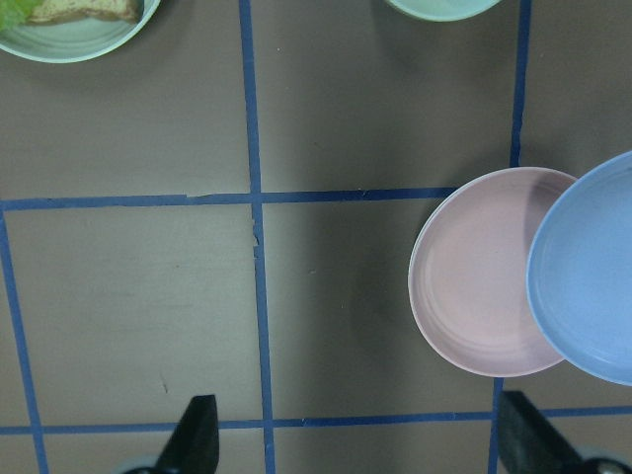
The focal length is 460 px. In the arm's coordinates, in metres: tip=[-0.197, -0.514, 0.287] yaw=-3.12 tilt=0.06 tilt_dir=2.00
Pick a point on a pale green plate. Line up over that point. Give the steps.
Pale green plate: at (73, 39)
Going straight down, the gripper lands at: (325, 247)
Offset right in the image ~ -0.211 m
Offset up in the image ~ 0.192 m
Image right, in the arm's axes = (cos(yaw), sin(yaw)) = (cos(-3.12), sin(-3.12)) = (-1.000, -0.022)
Image up, in the arm's axes = (-sin(yaw), cos(yaw)) = (0.022, -1.000)
Move = offset right * image right + offset up * image up = -0.211 * (-1.000, -0.022) + 0.192 * (0.022, -1.000) = (0.215, -0.187) m
New position = tip + move = (-0.197, -0.514) + (0.215, -0.187) = (0.018, -0.701) m
Length of the move = sqrt(0.215**2 + (-0.187)**2) = 0.285 m
Lined up before moving (within 0.02 m)? 0.285 >= 0.02, so no
